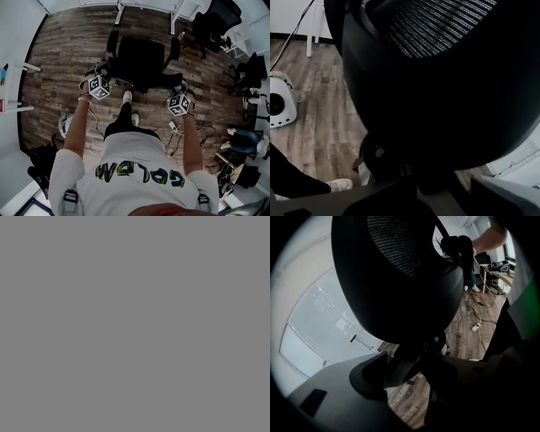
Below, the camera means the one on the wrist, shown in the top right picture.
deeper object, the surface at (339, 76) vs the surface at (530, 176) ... surface at (339, 76)
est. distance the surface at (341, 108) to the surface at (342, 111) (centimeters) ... 5
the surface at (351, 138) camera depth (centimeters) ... 121
